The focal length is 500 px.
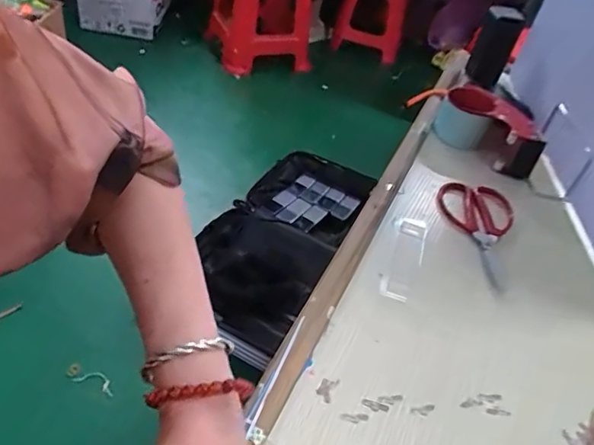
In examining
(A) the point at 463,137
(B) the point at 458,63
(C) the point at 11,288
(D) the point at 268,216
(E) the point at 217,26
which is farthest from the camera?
(E) the point at 217,26

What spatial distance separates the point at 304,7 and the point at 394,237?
1.996 metres

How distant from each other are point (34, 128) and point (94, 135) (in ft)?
0.125

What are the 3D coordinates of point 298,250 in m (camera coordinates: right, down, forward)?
(0.003, 0.074, 1.338)

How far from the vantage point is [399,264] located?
573 millimetres

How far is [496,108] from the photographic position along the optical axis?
0.748 m

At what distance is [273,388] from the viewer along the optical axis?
421 mm

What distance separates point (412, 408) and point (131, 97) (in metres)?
0.346

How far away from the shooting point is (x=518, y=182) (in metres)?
0.741

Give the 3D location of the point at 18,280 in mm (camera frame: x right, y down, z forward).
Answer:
(-657, 138, 1190)

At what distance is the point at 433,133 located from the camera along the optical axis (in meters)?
0.799

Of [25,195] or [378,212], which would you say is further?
[378,212]

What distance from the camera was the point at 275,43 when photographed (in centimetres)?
222.3

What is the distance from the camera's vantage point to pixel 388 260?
1.877 feet

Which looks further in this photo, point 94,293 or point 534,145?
point 94,293

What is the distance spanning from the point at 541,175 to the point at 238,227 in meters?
0.838

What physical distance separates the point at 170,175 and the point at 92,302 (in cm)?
94.8

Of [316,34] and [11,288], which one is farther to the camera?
[316,34]

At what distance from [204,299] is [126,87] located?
0.152m

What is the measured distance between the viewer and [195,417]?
0.300 m

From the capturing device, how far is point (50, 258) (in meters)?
1.210

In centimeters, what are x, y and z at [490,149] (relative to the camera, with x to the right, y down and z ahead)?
(28.6, -10.8, 74.5)

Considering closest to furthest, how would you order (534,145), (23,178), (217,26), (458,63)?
1. (23,178)
2. (534,145)
3. (458,63)
4. (217,26)
